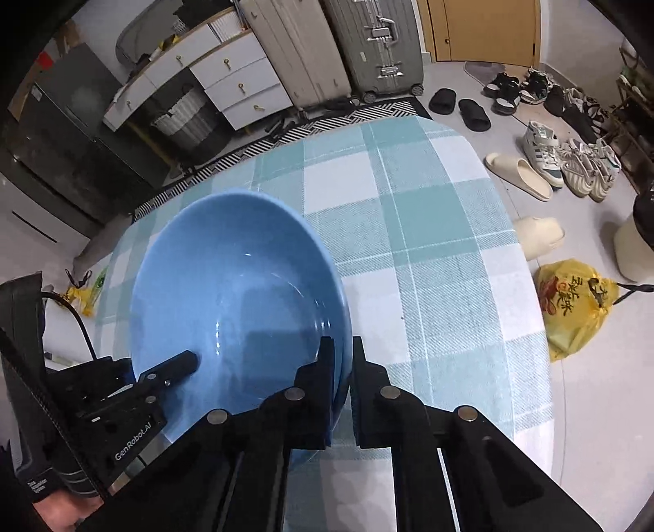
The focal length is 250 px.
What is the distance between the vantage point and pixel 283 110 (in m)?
1.061

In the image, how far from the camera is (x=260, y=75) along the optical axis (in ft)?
2.662

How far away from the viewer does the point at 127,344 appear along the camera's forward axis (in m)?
0.275

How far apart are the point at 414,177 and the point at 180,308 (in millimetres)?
245

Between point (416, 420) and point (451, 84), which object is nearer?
point (416, 420)

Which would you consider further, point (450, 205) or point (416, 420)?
point (450, 205)

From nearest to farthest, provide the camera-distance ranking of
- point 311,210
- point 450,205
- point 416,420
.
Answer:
point 416,420 < point 450,205 < point 311,210

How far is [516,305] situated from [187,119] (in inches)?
59.64

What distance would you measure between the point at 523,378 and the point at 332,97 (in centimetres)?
128.9

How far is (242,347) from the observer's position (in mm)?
193

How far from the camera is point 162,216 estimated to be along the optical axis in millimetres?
350

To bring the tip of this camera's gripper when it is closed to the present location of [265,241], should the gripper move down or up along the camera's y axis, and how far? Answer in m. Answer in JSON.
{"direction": "up", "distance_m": 0.065}

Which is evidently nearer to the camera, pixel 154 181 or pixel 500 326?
pixel 500 326

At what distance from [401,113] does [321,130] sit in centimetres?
37.7

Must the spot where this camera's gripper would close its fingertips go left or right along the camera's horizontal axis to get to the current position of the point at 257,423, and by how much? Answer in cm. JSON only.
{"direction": "left", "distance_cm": 2.5}

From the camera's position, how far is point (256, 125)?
1.150m

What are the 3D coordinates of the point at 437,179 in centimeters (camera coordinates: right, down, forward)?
(9.7, -10.2, 21.8)

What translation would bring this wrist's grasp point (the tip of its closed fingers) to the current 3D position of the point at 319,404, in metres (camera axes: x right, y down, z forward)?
(-0.007, 0.003, -0.054)

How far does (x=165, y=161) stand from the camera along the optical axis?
4.016 ft

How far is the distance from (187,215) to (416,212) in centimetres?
18.6

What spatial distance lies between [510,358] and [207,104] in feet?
5.216

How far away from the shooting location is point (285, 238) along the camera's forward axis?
0.157 m

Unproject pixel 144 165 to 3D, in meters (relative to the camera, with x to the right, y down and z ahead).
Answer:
(-1.292, -0.786, 1.155)

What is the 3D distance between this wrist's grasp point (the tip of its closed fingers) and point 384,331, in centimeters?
6.5

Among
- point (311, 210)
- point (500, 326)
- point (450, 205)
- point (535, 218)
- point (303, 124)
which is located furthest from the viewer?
point (303, 124)

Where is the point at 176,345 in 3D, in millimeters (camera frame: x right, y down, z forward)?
(-131, 50, 168)

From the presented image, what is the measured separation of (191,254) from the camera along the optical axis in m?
0.165
